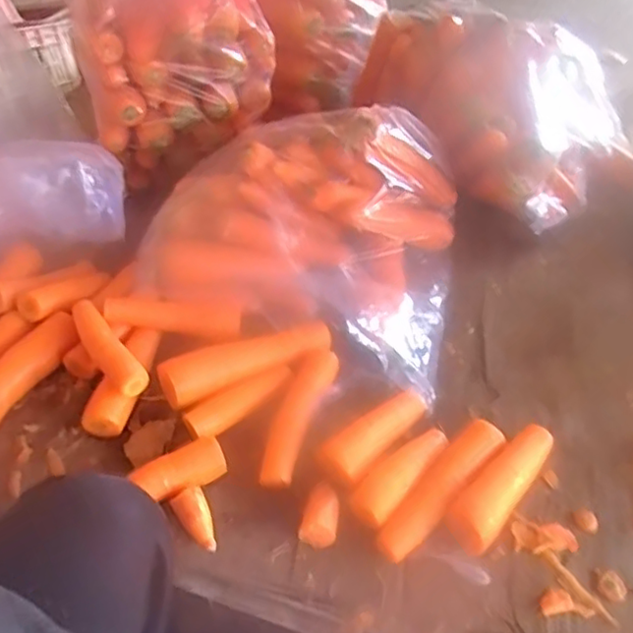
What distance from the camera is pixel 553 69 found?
848 mm

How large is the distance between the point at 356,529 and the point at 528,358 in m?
0.299

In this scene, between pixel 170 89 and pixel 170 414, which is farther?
pixel 170 89

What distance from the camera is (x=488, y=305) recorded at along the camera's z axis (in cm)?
78.9

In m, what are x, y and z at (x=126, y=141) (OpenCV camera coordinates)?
(-0.265, -0.244, 0.894)

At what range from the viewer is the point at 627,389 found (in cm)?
69.9

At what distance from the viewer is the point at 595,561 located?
56.2 centimetres

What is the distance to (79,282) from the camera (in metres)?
0.750

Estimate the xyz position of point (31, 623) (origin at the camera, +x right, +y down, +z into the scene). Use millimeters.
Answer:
(-138, 149, 312)

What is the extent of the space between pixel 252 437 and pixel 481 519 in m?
0.230

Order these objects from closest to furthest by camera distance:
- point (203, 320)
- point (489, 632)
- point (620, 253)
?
point (489, 632) < point (203, 320) < point (620, 253)

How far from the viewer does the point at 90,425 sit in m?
0.636

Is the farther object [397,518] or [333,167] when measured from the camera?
[333,167]

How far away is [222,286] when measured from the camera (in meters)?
0.742

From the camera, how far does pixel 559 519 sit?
0.594m

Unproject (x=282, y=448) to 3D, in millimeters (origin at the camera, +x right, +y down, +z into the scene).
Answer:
(-33, 130, 630)

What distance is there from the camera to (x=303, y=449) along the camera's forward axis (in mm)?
629

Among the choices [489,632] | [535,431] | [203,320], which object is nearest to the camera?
[489,632]

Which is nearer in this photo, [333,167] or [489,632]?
[489,632]

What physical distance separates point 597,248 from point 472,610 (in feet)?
1.719

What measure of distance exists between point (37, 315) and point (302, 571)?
16.08 inches

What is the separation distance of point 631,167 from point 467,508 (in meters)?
0.623

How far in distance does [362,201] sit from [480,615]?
18.59 inches
